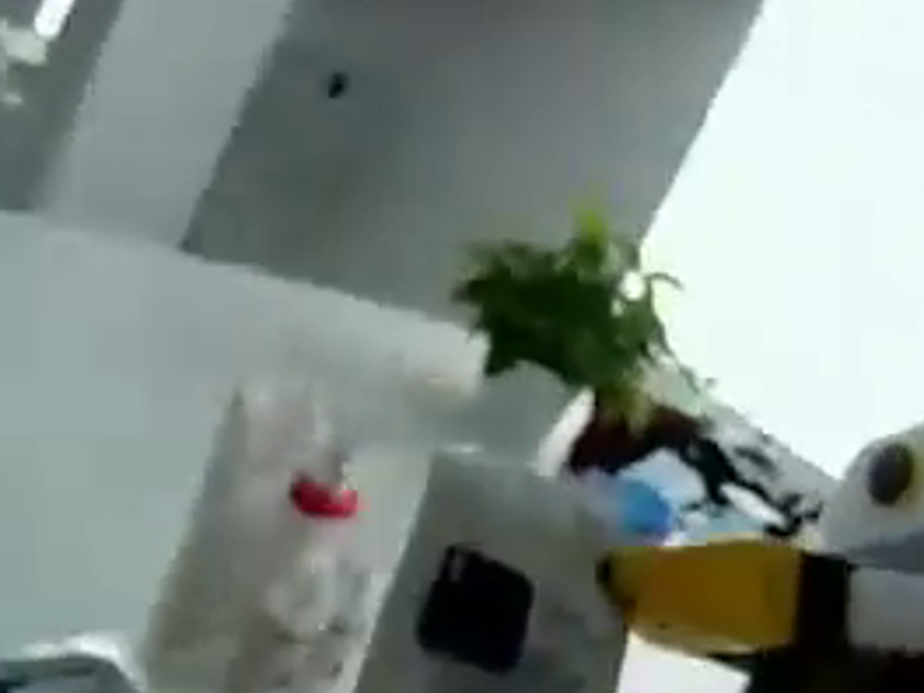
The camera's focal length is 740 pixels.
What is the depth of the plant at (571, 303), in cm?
113.1
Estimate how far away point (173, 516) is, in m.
0.537
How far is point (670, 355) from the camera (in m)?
1.102
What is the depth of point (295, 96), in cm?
335.1
